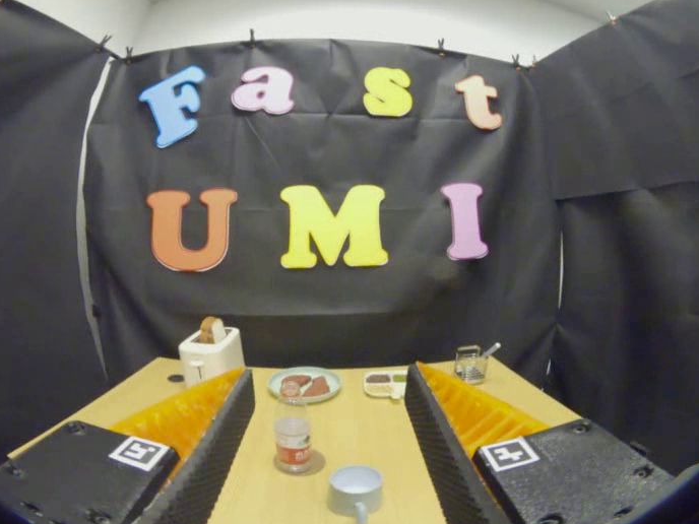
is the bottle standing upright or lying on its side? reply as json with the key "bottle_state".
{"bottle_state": "upright"}

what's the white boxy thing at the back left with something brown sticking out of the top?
it's a toaster with a slice of bread in it.

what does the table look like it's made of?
it looks like it's made of light-colored wood.

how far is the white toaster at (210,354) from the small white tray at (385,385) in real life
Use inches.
Just about 18.4 inches.

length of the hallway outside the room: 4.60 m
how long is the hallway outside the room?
4.60 m

